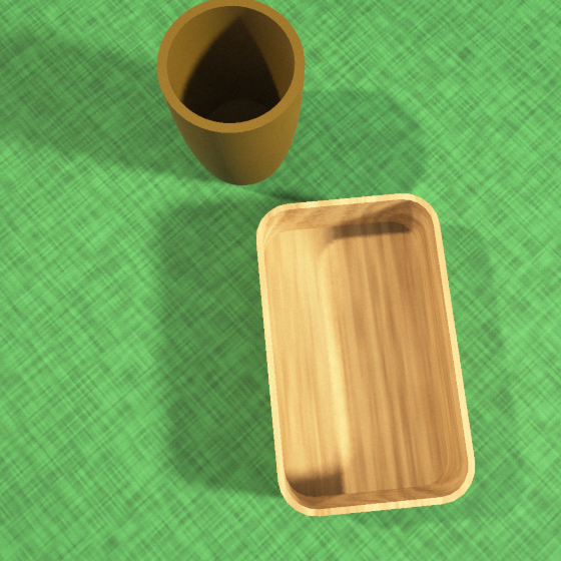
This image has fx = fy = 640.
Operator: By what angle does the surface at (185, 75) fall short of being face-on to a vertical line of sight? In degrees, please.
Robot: 88°.
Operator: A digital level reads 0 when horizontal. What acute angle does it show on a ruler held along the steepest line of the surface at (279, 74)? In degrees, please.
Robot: 87°.
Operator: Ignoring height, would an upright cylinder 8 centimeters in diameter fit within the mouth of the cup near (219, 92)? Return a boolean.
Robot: False
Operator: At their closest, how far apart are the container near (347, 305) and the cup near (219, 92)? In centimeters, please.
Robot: 2 centimeters.
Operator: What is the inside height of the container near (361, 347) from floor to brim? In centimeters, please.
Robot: 3 centimeters.
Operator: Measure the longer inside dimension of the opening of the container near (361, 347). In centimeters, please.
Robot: 11 centimeters.
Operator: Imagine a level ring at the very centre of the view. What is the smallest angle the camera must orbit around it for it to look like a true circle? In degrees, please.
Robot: 11°.
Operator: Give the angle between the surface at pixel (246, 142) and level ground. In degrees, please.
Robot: 89°.
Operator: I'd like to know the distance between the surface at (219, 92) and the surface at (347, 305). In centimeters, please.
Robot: 11 centimeters.
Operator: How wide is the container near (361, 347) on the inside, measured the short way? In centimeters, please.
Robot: 7 centimeters.
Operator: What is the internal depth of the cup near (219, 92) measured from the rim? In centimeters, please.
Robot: 6 centimeters.
